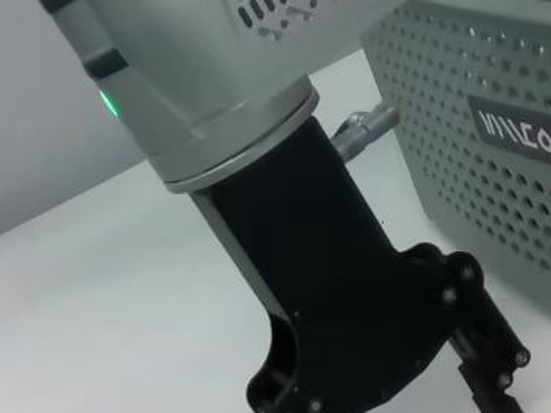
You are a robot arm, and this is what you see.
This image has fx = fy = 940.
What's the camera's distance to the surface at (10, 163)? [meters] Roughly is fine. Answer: 0.79m
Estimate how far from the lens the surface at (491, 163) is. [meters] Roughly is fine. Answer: 0.39m
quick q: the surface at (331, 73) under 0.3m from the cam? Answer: no
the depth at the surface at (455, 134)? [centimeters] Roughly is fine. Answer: 41cm
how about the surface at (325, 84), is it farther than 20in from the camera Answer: yes
